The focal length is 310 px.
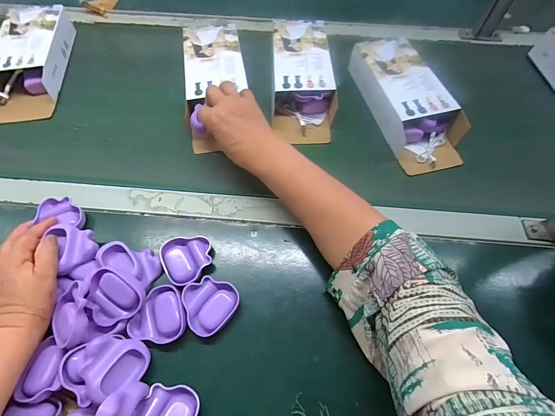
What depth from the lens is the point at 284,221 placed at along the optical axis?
41.2cm

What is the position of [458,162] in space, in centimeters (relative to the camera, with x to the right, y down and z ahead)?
(26.8, -6.7, 45.1)

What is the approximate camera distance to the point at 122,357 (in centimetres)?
31.7

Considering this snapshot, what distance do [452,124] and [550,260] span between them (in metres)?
0.221

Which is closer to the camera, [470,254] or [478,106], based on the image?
[470,254]

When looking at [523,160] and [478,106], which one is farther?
[478,106]

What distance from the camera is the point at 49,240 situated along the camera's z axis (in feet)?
1.193

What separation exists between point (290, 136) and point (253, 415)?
376 mm

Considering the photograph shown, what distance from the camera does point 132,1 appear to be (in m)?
0.663

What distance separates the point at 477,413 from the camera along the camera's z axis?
19.2 centimetres

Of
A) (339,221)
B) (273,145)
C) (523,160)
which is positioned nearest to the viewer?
(339,221)

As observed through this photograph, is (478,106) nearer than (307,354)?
No

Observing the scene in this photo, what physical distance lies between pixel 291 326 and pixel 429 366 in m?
0.160

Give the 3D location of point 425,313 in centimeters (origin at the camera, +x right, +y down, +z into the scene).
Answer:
(12.6, 9.0, 26.1)

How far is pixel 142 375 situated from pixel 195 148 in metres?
0.310

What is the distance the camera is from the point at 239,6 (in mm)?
692

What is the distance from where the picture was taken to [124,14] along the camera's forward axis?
2.093 feet

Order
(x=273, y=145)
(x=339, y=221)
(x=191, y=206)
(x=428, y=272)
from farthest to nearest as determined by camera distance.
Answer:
(x=191, y=206), (x=273, y=145), (x=339, y=221), (x=428, y=272)

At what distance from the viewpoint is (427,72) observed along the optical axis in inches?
18.60

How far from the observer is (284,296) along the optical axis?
37.1cm

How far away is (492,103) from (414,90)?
0.229 metres

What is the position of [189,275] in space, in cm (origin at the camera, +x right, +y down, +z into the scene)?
(-10.8, 8.3, 37.4)

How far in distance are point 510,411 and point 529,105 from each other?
1.646 feet
